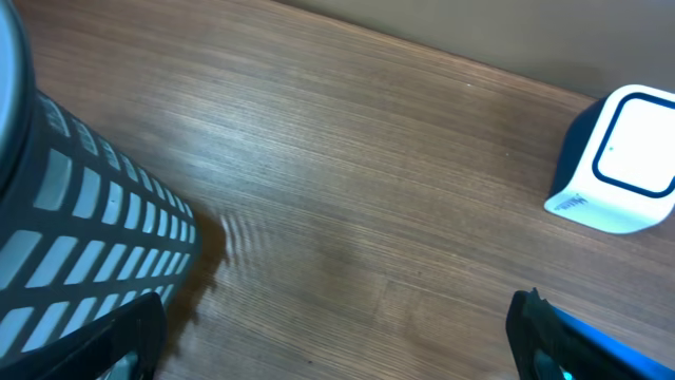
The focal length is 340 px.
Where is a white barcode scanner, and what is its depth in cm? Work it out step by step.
Pixel: (613, 188)
Edges: (602, 229), (645, 87)
Apparent size = √((645 − 602)² + (229 − 87)²) = 148 px
Actual size ≈ 14.1 cm
Distance from the camera = focal length × actual size ÷ apparent size = 340 × 14.1 ÷ 148 = 32.4 cm
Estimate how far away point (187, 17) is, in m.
0.452
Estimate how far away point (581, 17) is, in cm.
32.9
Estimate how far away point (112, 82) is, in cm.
43.1
